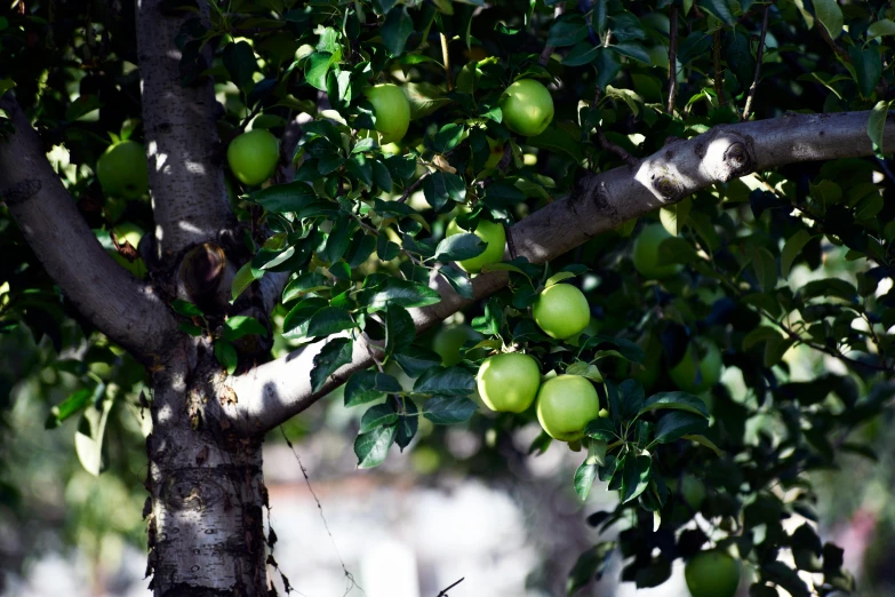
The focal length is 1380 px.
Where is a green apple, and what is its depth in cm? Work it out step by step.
Location: (567, 406)
Edge pixels: (554, 438), (578, 375)
Apparent size = √((578 - 554)² + (438 - 375)²) = 67 px
True size ≈ 7.1 cm
Depth = focal length · true size / apparent size = 1380 · 7.1 / 67 = 146.2 cm
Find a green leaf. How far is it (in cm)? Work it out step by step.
Location: (294, 200)
Edge pixels: (255, 193), (337, 207)
Apparent size = √((337 - 255)² + (207 - 193)²) = 83 px
True size ≈ 8.6 cm
Depth = focal length · true size / apparent size = 1380 · 8.6 / 83 = 143.0 cm
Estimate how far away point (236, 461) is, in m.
1.73
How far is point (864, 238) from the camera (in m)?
1.72
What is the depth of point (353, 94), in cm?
144.5
